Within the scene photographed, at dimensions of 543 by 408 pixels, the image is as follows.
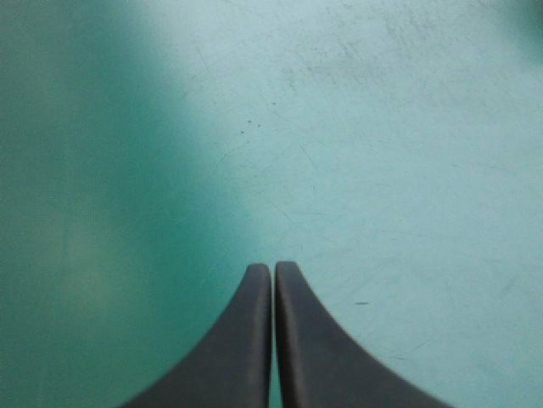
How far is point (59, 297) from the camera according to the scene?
0.325m

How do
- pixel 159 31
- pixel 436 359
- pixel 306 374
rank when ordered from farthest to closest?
1. pixel 159 31
2. pixel 436 359
3. pixel 306 374

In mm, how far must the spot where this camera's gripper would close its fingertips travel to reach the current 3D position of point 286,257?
199

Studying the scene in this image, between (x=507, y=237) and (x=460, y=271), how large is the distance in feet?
0.145

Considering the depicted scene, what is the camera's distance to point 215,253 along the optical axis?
326mm

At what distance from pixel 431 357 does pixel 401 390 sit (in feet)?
0.788

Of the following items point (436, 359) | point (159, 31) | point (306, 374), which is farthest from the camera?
point (159, 31)

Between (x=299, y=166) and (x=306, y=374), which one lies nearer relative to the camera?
(x=306, y=374)

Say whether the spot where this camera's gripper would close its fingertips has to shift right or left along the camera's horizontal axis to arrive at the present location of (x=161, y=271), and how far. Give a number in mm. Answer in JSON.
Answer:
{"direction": "left", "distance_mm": 84}

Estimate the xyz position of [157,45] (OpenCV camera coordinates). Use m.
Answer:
(-0.120, -0.149, 0.458)

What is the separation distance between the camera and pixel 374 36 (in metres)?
0.422

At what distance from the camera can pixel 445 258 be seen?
0.987 feet

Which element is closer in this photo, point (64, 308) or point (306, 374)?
point (306, 374)

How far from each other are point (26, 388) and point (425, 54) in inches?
16.78

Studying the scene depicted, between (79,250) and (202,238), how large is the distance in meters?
0.102

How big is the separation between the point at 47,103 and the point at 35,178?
9.1 cm

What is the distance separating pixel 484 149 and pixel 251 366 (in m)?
0.329

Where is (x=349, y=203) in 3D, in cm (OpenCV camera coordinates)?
(6.4, 1.6, 33.3)

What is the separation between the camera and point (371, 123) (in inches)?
14.53

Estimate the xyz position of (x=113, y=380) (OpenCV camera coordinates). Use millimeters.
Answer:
(-106, 135, 290)

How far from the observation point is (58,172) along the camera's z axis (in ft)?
1.265

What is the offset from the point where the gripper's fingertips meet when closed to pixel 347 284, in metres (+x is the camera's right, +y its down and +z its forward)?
(0.055, 0.041, 0.181)

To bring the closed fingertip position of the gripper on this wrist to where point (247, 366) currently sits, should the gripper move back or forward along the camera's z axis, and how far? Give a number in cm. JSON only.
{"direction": "back", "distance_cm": 5.1}

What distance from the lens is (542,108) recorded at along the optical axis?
0.353 m

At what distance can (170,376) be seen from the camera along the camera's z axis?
6.7cm

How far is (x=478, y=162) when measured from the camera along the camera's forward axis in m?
0.335
